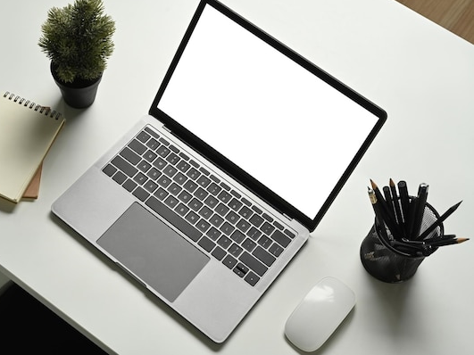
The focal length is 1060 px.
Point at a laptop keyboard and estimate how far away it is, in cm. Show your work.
Position in the image: (199, 205)
Endpoints: (124, 148), (274, 260)
Size in pixels = √((274 - 124)² + (260 - 148)²) = 187 px
Physical size ≈ 22.9 cm
Depth = focal length · physical size / size in pixels = 1060 · 22.9 / 187 = 129.8 cm
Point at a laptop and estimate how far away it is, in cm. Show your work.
Position in the image: (223, 169)
Endpoints: (140, 282), (303, 60)
Size in pixels = √((303 - 140)² + (282 - 60)²) = 275 px
Physical size ≈ 33.3 cm
Depth = focal length · physical size / size in pixels = 1060 · 33.3 / 275 = 128.4 cm
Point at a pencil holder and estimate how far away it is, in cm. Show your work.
Position in the image: (392, 256)
Endpoints: (366, 270), (438, 217)
Size in pixels = √((438 - 366)² + (270 - 217)²) = 89 px
Physical size ≈ 10.6 cm
Depth = focal length · physical size / size in pixels = 1060 · 10.6 / 89 = 126.2 cm
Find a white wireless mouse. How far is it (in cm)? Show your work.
Position in the image: (320, 314)
Endpoints: (294, 344), (345, 284)
Size in pixels = √((345 - 294)² + (344 - 284)²) = 79 px
Physical size ≈ 9.1 cm
Depth = focal length · physical size / size in pixels = 1060 · 9.1 / 79 = 122.1 cm
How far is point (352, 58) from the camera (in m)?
1.43
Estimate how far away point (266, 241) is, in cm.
127.0
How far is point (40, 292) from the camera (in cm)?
122.4
